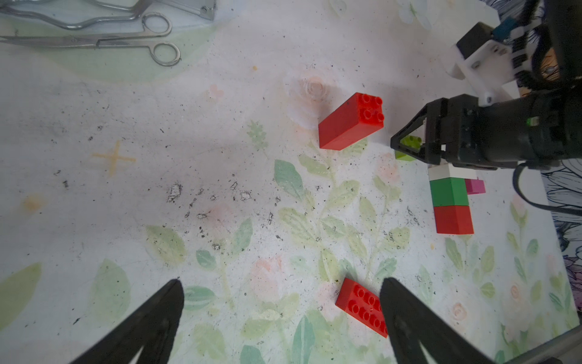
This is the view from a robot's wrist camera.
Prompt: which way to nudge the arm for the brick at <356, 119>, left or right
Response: right

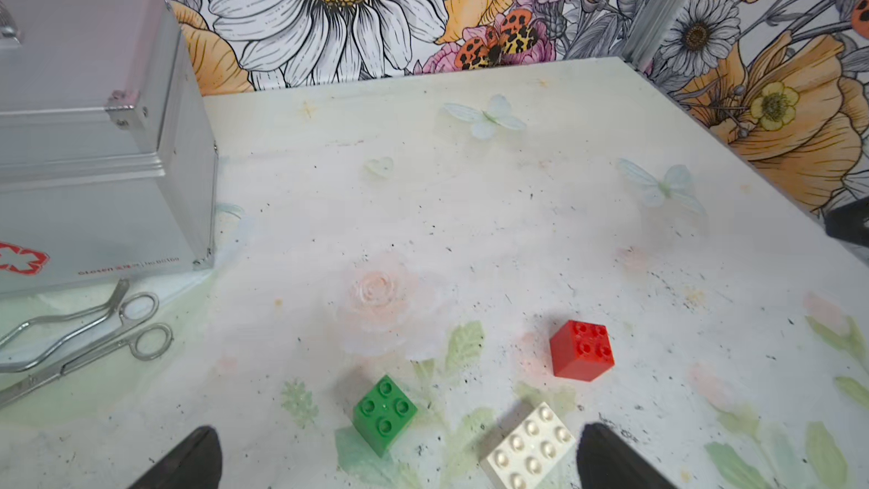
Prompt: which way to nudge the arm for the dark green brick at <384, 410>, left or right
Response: left

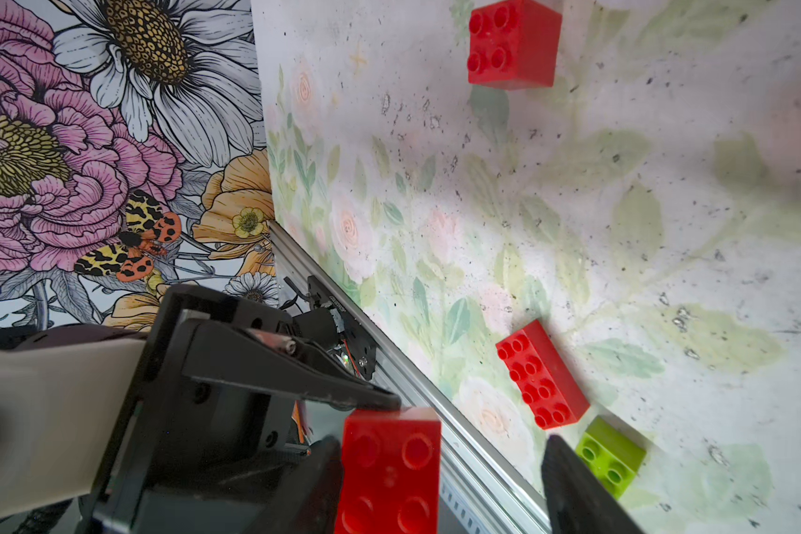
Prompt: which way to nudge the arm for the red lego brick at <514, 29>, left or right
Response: right

